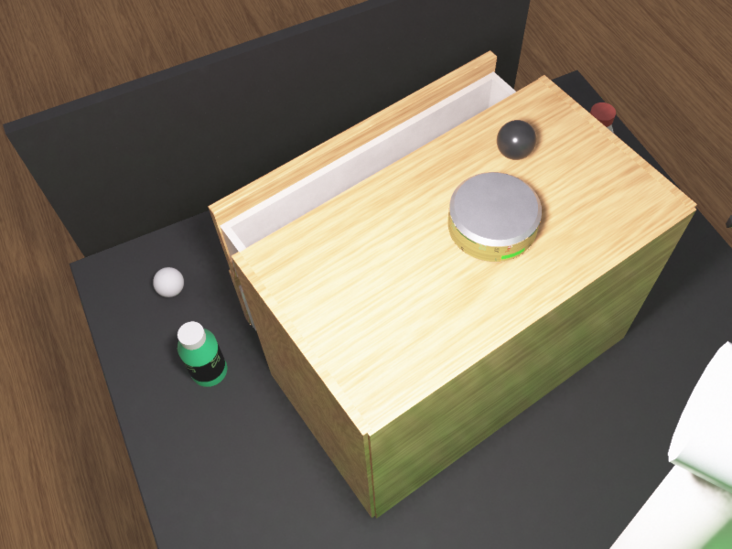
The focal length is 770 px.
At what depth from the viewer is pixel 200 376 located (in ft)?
3.069

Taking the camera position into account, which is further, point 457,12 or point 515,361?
point 457,12

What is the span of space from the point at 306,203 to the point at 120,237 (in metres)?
0.598

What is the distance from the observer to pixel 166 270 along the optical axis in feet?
3.309

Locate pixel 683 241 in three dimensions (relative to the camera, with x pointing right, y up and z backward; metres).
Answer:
(0.435, 0.046, -1.052)

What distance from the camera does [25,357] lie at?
1.866 meters

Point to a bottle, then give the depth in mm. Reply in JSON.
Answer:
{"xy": [201, 354], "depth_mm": 898}

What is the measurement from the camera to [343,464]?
32.86 inches

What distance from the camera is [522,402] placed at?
2.926 feet

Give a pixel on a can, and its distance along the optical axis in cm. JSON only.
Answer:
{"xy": [494, 217], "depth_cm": 70.2}

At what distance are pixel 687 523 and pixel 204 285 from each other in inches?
28.59

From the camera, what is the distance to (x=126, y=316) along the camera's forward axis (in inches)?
40.12

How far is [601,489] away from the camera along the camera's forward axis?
0.881 m

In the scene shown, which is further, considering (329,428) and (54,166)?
(54,166)

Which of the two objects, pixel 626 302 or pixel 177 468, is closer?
pixel 626 302

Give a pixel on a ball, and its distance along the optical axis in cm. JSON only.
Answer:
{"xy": [516, 140], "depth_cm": 74.9}

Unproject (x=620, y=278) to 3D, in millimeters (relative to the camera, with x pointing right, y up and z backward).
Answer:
(251, -4, -758)

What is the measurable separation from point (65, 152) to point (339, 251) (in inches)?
23.30

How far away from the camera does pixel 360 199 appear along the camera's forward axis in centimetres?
76.1

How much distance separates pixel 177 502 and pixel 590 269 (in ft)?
1.753
